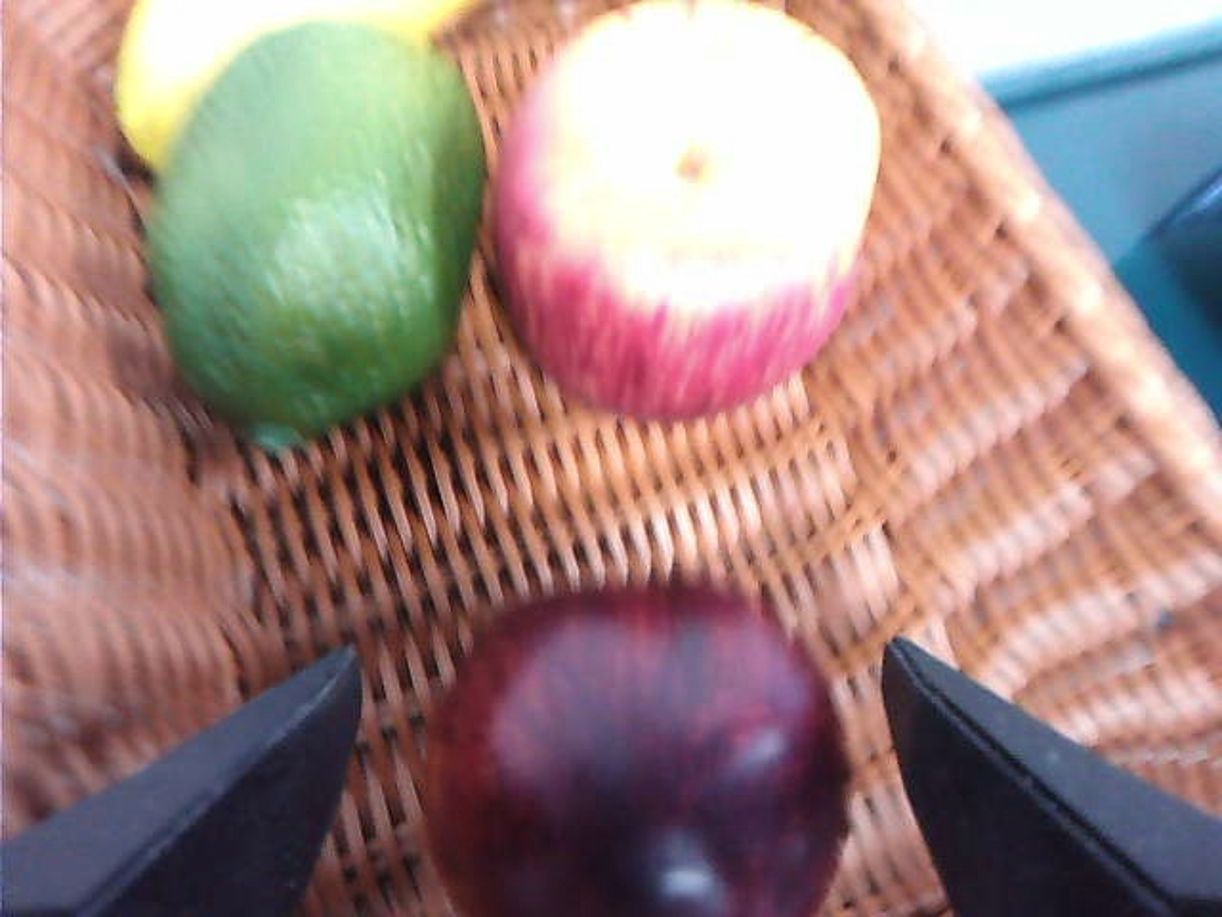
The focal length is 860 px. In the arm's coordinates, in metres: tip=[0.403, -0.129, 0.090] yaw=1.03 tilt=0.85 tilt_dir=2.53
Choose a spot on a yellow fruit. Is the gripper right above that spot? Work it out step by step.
Yellow fruit: pixel (191, 56)
Where the gripper would land: (632, 668)
Error right in the image: about -0.086 m
Error up in the image: about 0.118 m
Image right, in the arm's axes = (cos(yaw), sin(yaw)) = (cos(1.03), sin(1.03)) = (0.515, 0.857)
Image up, in the arm's axes = (-sin(yaw), cos(yaw)) = (-0.857, 0.515)
Move = error right * image right + error up * image up = -0.086 * (0.515, 0.857) + 0.118 * (-0.857, 0.515) = (-0.145, -0.013) m
New position = tip + move = (0.403, -0.129) + (-0.145, -0.013) = (0.258, -0.142) m
Length of the move = sqrt((-0.145)^2 + (-0.013)^2) = 0.146 m
Lined up (within 0.02 m)? 0.146 >= 0.02, so no
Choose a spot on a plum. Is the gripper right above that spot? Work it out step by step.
Plum: pixel (640, 753)
Where the gripper would land: (632, 668)
Error right in the image: about 0.000 m
Error up in the image: about -0.014 m
Image right, in the arm's axes = (cos(yaw), sin(yaw)) = (cos(1.03), sin(1.03)) = (0.515, 0.857)
Image up, in the arm's axes = (-sin(yaw), cos(yaw)) = (-0.857, 0.515)
Move = error right * image right + error up * image up = 0.000 * (0.515, 0.857) + (-0.014) * (-0.857, 0.515) = (0.012, -0.007) m
New position = tip + move = (0.403, -0.129) + (0.012, -0.007) = (0.415, -0.136) m
Length of the move = sqrt(0.012^2 + (-0.007)^2) = 0.014 m
Lined up (within 0.02 m)? 0.014 < 0.02, so yes
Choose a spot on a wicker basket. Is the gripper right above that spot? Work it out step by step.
Wicker basket: pixel (991, 478)
Where the gripper would land: (632, 668)
Error right in the image: about 0.073 m
Error up in the image: about 0.045 m
Image right, in the arm's axes = (cos(yaw), sin(yaw)) = (cos(1.03), sin(1.03)) = (0.515, 0.857)
Image up, in the arm's axes = (-sin(yaw), cos(yaw)) = (-0.857, 0.515)
Move = error right * image right + error up * image up = 0.073 * (0.515, 0.857) + 0.045 * (-0.857, 0.515) = (-0.001, 0.086) m
New position = tip + move = (0.403, -0.129) + (-0.001, 0.086) = (0.402, -0.043) m
Length of the move = sqrt((-0.001)^2 + 0.086^2) = 0.086 m
Lined up (within 0.02 m)? 0.086 >= 0.02, so no
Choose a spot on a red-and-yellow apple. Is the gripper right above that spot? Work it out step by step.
Red-and-yellow apple: pixel (688, 199)
Where the gripper would land: (632, 668)
Error right in the image: about 0.008 m
Error up in the image: about 0.070 m
Image right, in the arm's axes = (cos(yaw), sin(yaw)) = (cos(1.03), sin(1.03)) = (0.515, 0.857)
Image up, in the arm's axes = (-sin(yaw), cos(yaw)) = (-0.857, 0.515)
Move = error right * image right + error up * image up = 0.008 * (0.515, 0.857) + 0.070 * (-0.857, 0.515) = (-0.056, 0.043) m
New position = tip + move = (0.403, -0.129) + (-0.056, 0.043) = (0.347, -0.086) m
Length of the move = sqrt((-0.056)^2 + 0.043^2) = 0.071 m
Lined up (within 0.02 m)? 0.071 >= 0.02, so no
